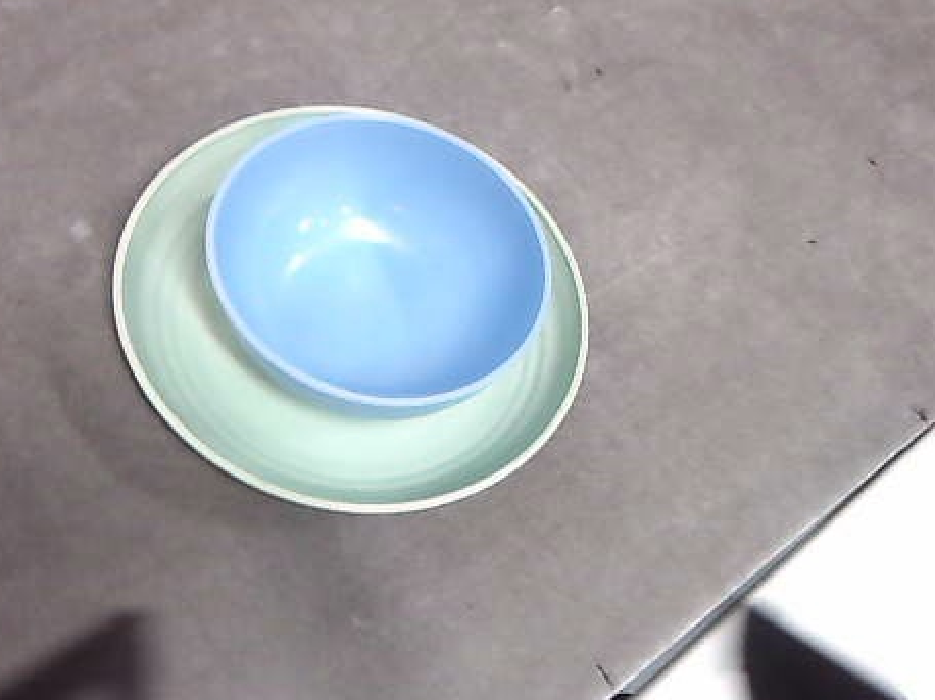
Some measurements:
Centering the tool tip on the green plate located at [233, 427] calls for a sideways translation of 3.3 inches left.
I need to move sideways to line up with the blue bowl located at [376, 260], and the move is 1.2 inches left.
